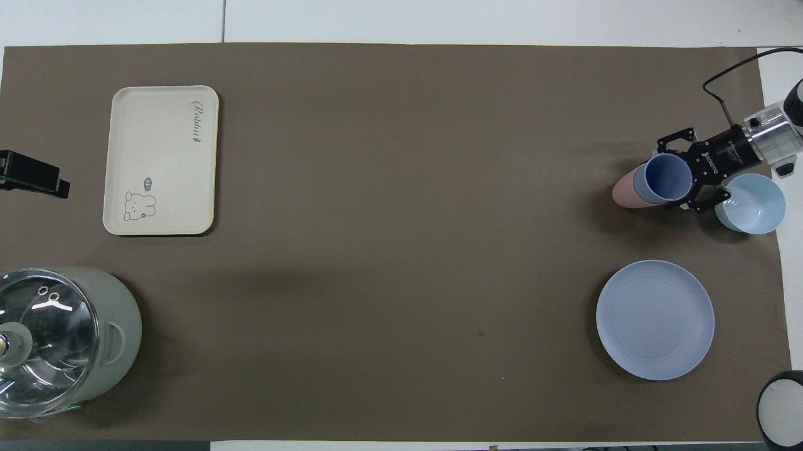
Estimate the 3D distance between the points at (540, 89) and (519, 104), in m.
0.055
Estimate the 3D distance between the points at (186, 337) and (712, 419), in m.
1.013
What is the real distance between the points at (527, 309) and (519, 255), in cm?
10.7
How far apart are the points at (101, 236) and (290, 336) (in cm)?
42.6
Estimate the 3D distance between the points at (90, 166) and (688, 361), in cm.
123.9
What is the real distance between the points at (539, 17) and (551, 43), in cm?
6.4
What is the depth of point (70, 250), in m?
0.853
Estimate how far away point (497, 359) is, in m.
0.830
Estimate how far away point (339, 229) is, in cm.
85.7
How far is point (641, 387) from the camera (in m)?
0.817
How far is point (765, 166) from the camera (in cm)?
87.5
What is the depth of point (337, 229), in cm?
85.6
